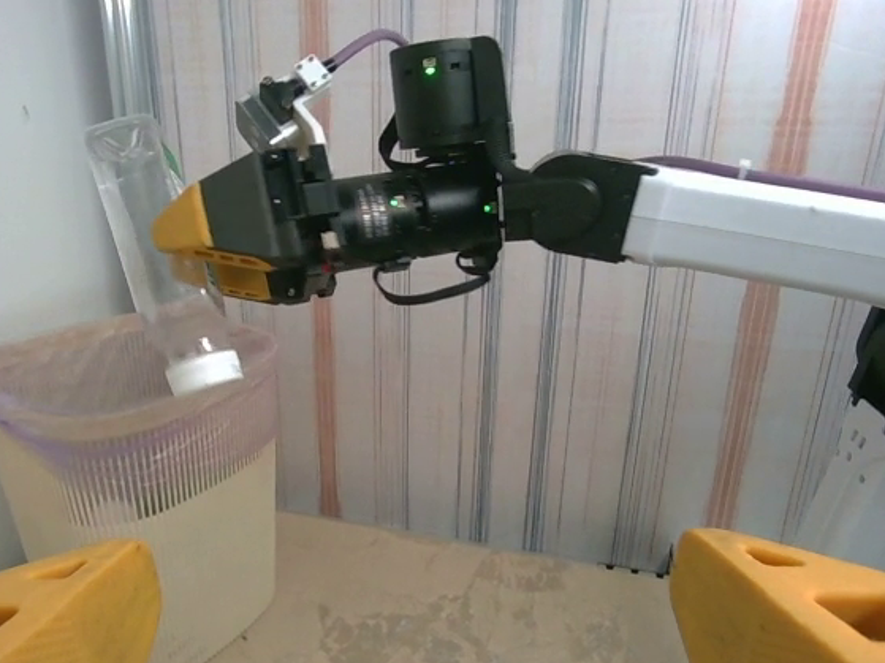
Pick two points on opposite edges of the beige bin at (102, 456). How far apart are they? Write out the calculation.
Real span ≈ 37.2 cm
Edges: (108, 321), (216, 652)
Apparent span = √((216 - 108)² + (652 - 321)²) = 348 px
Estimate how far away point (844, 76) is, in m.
0.605
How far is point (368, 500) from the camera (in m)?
0.902
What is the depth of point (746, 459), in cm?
73.7
